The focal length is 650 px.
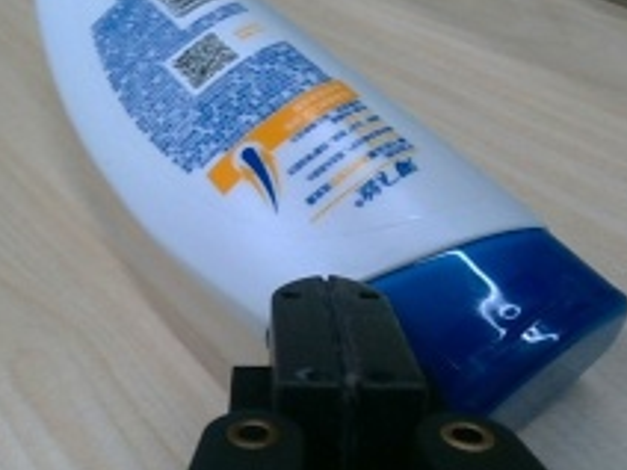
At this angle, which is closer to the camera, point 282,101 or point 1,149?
point 282,101

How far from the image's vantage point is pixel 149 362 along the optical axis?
144 mm

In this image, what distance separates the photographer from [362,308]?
9.0 centimetres

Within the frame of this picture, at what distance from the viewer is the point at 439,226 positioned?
99mm

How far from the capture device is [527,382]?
0.292 feet

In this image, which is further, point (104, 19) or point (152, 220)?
point (104, 19)

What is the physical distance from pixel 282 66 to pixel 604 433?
0.100 meters

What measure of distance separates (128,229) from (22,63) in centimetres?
8.7

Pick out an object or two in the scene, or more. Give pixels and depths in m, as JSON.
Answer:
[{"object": "blue cap", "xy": [504, 311], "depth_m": 0.091}]

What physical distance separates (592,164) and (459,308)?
89 mm

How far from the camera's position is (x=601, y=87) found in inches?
6.97

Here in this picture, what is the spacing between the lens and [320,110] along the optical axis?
0.137 metres

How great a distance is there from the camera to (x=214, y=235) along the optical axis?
0.123 m

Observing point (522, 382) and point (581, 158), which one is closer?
point (522, 382)

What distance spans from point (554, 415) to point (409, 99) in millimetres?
93

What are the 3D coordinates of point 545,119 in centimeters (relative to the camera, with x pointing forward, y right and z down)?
(17.3, 5.9, -2.9)

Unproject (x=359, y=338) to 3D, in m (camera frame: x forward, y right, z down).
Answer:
(0.082, 0.006, 0.013)

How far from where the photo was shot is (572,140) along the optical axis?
168mm
